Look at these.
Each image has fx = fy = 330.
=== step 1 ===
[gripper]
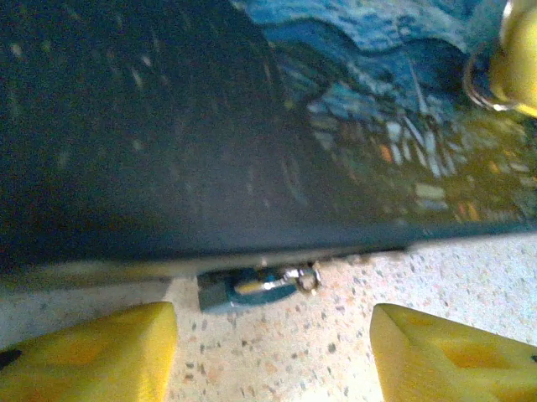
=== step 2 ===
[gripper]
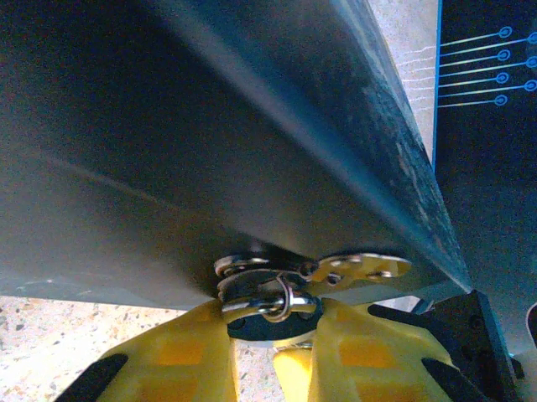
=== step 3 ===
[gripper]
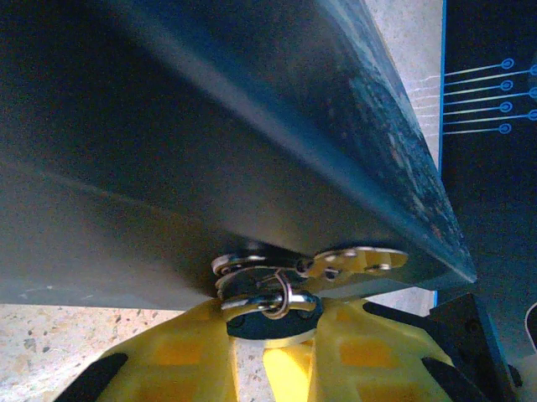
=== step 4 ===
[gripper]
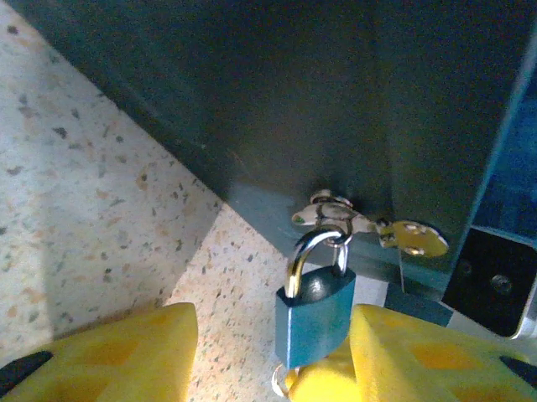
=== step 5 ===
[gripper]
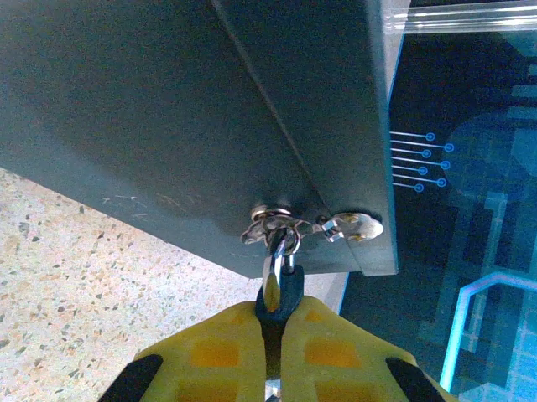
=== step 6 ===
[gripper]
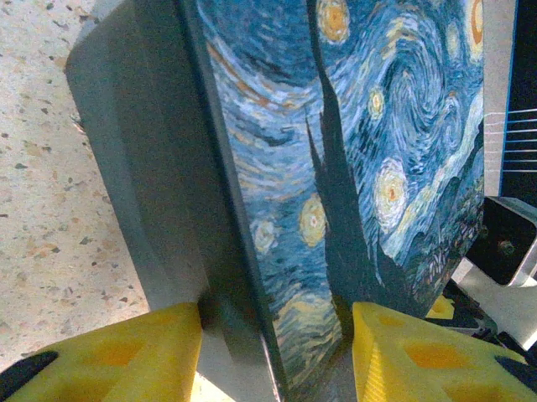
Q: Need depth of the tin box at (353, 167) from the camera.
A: Around 0.083 m.
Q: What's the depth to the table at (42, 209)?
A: Somewhere near 0.100 m.
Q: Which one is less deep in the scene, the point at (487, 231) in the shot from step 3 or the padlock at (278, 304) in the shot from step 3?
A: That's the padlock at (278, 304) in the shot from step 3.
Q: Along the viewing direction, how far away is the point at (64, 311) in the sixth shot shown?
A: It's about 0.106 m away.
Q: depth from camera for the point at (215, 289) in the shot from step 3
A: The point at (215, 289) in the shot from step 3 sits about 0.097 m away.
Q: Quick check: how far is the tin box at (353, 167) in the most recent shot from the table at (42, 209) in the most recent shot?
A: approx 0.094 m
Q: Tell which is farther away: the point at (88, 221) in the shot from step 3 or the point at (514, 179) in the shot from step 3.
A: I'd go with the point at (514, 179) in the shot from step 3.
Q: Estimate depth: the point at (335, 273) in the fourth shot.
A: Somewhere near 0.093 m.
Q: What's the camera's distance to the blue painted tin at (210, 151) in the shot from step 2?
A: 0.038 m.
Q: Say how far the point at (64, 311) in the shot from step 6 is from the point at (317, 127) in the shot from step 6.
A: I'd say 0.100 m.
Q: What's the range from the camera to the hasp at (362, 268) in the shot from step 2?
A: Estimated at 0.074 m.
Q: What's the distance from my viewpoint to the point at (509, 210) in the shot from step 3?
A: Somewhere near 0.555 m.
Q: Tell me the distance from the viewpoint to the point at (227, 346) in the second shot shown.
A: The camera is 0.073 m from the point at (227, 346) in the second shot shown.
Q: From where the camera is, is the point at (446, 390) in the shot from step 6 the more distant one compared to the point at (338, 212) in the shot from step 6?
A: Nope
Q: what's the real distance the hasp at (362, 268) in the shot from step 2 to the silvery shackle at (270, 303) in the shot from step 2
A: It comes to 0.022 m.
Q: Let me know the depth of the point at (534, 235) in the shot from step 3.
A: 0.535 m or so.
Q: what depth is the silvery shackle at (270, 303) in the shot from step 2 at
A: About 0.072 m from the camera.
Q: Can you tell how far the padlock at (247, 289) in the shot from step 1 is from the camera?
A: Its depth is about 0.078 m.
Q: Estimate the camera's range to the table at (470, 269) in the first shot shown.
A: The table at (470, 269) in the first shot shown sits about 0.184 m away.
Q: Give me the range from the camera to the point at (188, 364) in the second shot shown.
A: Roughly 0.061 m from the viewpoint.
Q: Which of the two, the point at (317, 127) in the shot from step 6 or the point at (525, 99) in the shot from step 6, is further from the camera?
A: The point at (525, 99) in the shot from step 6.
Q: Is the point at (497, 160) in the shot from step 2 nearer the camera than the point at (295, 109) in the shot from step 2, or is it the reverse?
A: The point at (295, 109) in the shot from step 2 is closer.
